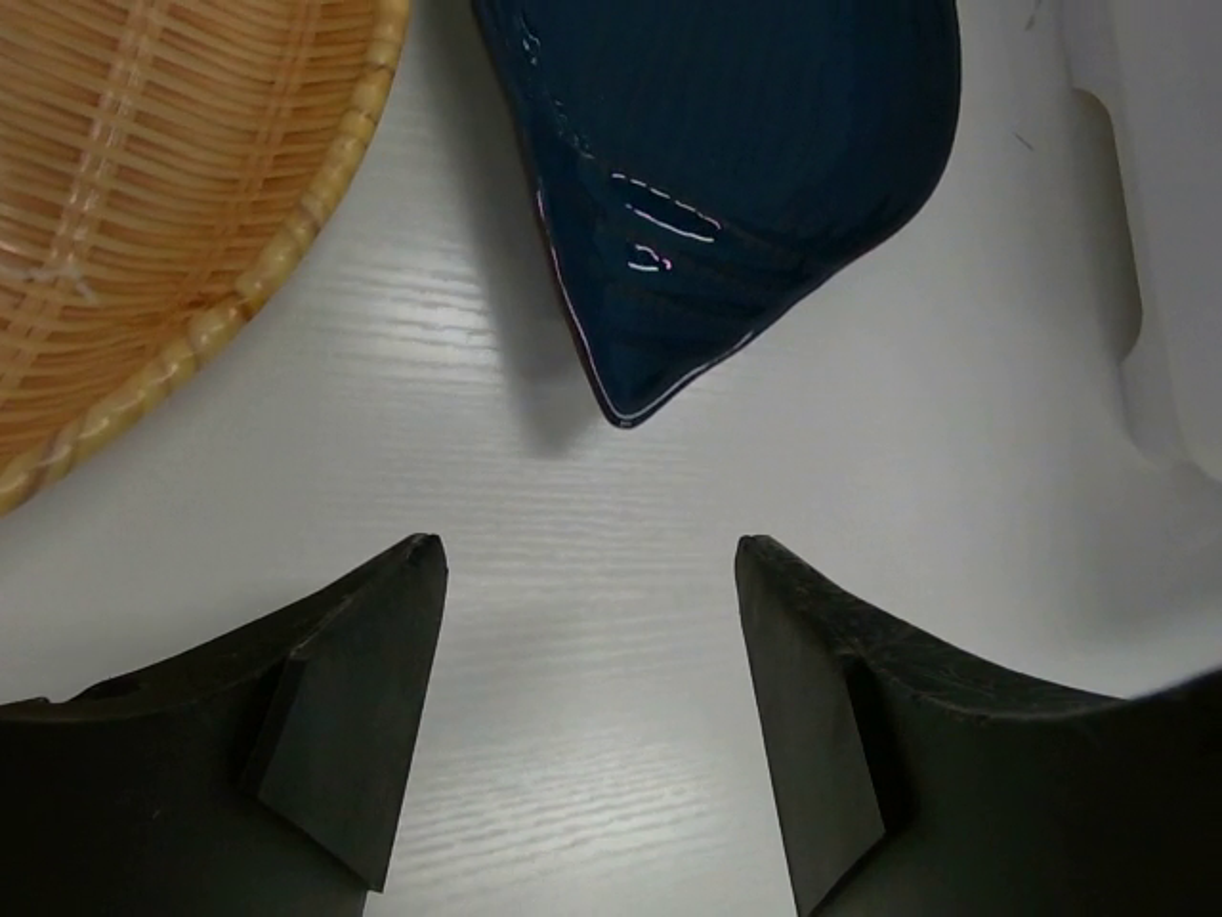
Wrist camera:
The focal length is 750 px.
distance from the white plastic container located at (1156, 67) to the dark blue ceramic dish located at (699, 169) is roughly 8 in
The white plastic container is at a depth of 11 in.
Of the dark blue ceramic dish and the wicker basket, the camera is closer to the wicker basket.
